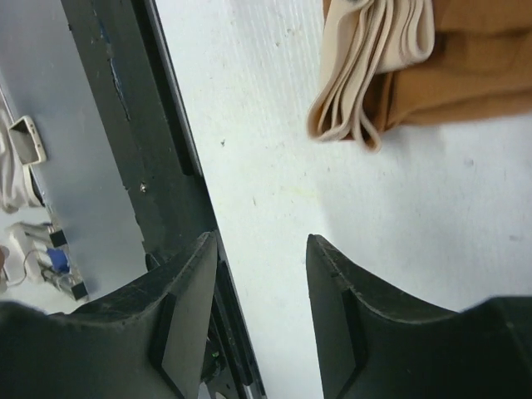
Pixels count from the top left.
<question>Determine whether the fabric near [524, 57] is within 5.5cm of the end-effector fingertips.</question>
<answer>no</answer>
